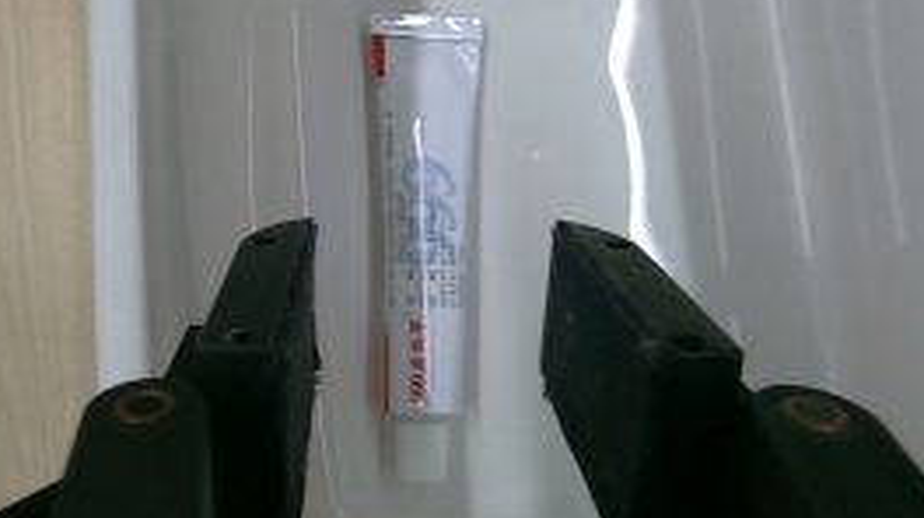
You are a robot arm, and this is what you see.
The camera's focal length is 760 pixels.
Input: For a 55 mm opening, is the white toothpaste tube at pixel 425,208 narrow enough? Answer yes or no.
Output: Yes
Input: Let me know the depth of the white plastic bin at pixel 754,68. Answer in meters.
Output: Approximately 0.238 m
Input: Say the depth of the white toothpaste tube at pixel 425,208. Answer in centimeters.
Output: Approximately 22.1 cm
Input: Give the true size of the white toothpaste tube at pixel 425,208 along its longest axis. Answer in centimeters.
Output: Approximately 14.0 cm
